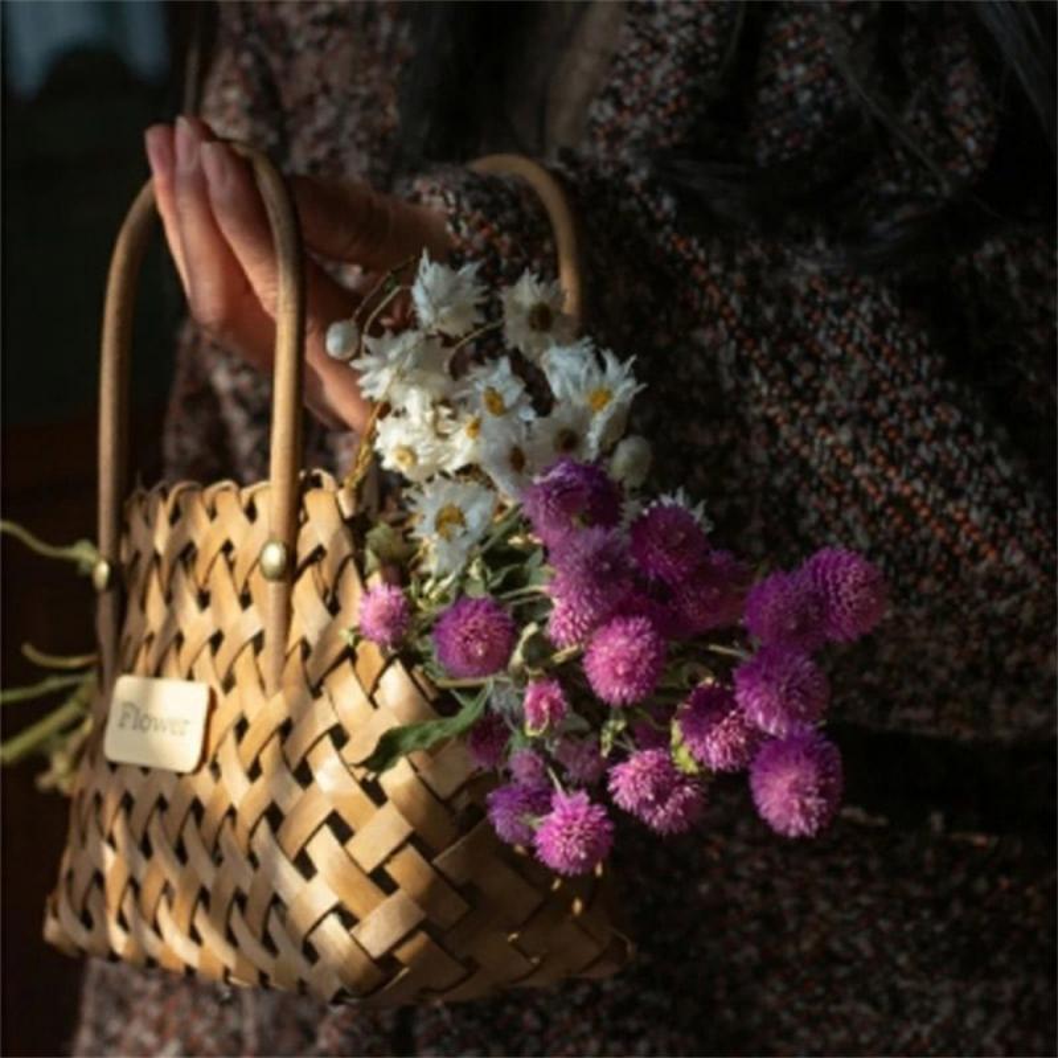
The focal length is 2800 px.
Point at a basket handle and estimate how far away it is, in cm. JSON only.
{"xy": [279, 413], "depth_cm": 97.1}
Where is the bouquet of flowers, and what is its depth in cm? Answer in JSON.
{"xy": [577, 585], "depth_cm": 87.7}
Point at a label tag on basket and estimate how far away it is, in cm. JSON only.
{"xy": [156, 722], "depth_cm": 101.5}
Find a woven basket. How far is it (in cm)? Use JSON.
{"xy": [290, 739], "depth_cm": 96.6}
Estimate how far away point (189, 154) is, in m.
1.01
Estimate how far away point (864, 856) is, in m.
1.11
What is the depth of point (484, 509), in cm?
91.8
